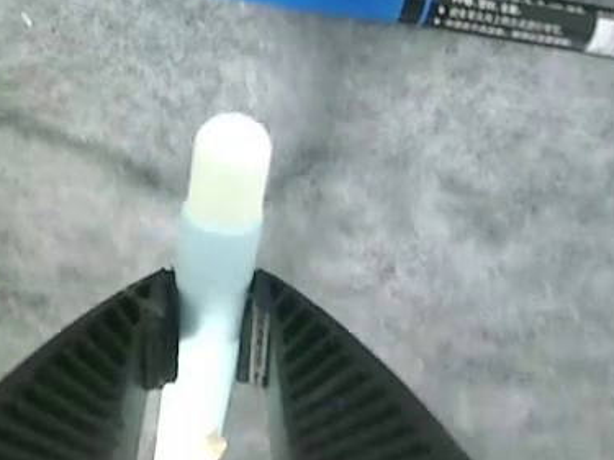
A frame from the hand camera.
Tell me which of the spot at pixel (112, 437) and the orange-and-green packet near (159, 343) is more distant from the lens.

Can't see any orange-and-green packet.

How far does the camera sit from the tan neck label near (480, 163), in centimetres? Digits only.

Can't see any tan neck label.

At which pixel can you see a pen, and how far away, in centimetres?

(220, 226), 12.0 cm

